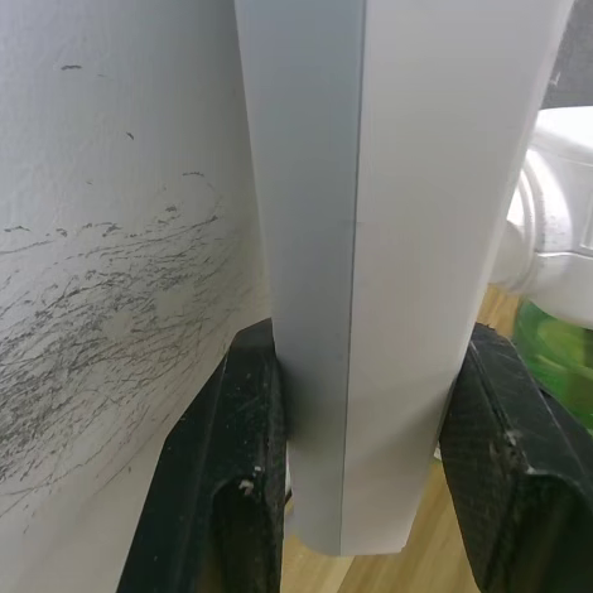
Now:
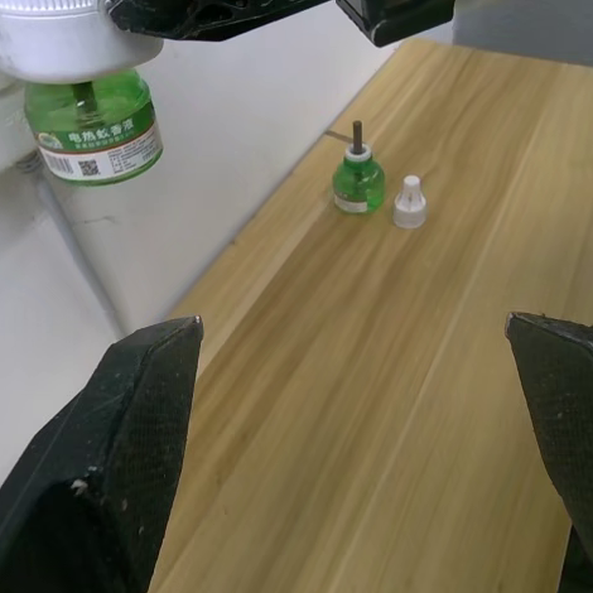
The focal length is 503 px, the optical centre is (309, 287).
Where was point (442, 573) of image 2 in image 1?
out of view
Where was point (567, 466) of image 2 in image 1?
on the gripper
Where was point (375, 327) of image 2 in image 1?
out of view
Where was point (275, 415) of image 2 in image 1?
out of view
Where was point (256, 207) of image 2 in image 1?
hidden
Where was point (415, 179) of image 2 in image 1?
hidden
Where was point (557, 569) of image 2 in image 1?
out of view
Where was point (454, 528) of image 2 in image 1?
out of view
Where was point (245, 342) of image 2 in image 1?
out of view
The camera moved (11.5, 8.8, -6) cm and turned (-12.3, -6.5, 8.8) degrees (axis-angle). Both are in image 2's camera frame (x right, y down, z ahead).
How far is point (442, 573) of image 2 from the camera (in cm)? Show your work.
Same point in image 1: out of view, so can't triangulate
Estimated depth ≈ 24.7 cm
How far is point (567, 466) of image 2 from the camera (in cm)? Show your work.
Same point in image 1: it moves with the camera, so can't triangulate
Estimated depth ≈ 8.1 cm
